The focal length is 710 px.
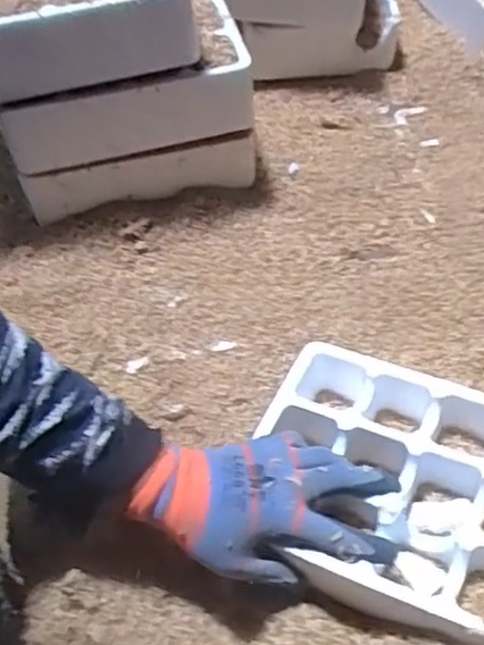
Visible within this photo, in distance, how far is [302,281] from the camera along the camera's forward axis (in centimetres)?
73.9

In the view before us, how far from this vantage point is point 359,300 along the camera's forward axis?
2.332 ft

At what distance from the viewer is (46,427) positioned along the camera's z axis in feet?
1.55

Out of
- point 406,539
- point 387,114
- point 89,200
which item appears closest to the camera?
point 406,539

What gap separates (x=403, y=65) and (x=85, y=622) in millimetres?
766

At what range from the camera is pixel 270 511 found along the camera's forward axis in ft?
1.61

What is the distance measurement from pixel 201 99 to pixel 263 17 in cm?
21.1

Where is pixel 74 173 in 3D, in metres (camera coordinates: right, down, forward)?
(-0.172, -0.152, 0.751)

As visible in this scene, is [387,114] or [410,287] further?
[387,114]

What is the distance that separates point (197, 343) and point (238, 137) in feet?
0.73

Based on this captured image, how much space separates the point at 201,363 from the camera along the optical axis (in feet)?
2.28

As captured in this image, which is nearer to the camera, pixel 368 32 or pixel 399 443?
pixel 399 443

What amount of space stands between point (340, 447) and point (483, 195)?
38.7 centimetres

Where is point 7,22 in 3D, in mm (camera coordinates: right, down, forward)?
(-201, -257, 639)

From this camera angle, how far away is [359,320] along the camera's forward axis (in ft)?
2.28

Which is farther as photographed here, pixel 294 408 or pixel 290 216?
pixel 290 216

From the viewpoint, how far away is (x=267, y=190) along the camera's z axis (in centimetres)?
80.9

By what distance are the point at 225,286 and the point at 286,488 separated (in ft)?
0.97

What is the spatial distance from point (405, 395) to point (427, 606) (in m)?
0.19

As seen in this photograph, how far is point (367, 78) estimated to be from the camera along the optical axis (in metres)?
0.93

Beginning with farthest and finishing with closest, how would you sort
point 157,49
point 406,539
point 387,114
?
point 387,114 > point 157,49 > point 406,539

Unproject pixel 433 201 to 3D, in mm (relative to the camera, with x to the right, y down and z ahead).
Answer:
(216, -135, 800)

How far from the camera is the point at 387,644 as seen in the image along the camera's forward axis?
19.04 inches
